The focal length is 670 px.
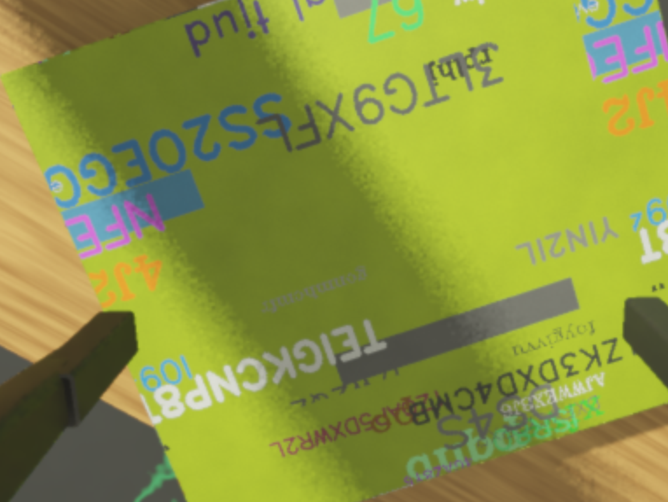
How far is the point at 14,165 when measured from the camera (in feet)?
0.85

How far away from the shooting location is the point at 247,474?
26.3cm

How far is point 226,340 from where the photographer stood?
250 mm

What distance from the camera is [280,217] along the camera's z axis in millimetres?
237

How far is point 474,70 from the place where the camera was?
221 mm

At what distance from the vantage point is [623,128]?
0.22m

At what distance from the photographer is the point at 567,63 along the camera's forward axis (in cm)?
21.8

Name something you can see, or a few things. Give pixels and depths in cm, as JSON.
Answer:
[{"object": "box", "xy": [389, 205], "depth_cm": 23.4}]

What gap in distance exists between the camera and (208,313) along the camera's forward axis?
248 millimetres

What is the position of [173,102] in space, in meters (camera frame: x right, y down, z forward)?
(-0.054, -0.051, 0.229)
